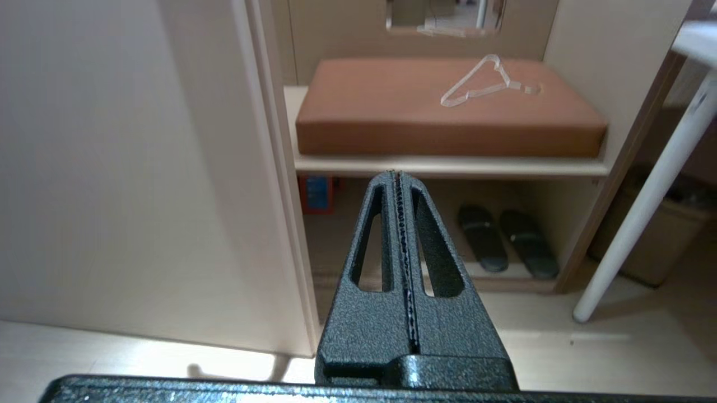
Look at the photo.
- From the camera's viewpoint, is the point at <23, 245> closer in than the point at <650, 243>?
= Yes
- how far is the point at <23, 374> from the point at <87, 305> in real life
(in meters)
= 0.22
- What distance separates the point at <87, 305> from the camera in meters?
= 0.89
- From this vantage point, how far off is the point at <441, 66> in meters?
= 1.06
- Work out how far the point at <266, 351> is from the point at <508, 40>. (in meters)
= 1.13
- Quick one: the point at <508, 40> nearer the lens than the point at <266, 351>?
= No
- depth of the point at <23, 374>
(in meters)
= 0.89
